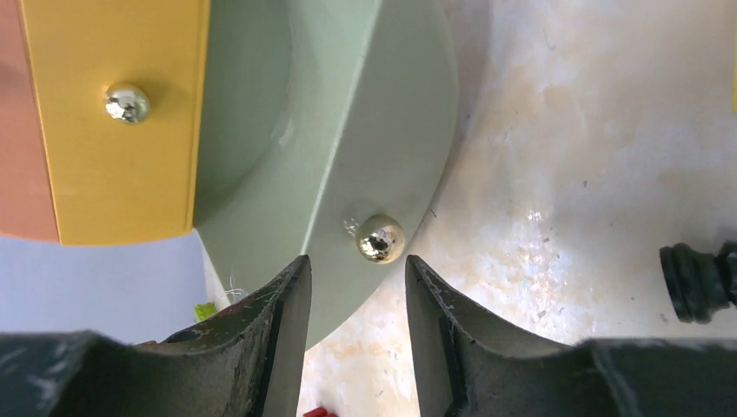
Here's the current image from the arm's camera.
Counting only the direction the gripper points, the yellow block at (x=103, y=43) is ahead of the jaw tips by 107 mm.
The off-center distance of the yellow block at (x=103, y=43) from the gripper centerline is 131 mm left.
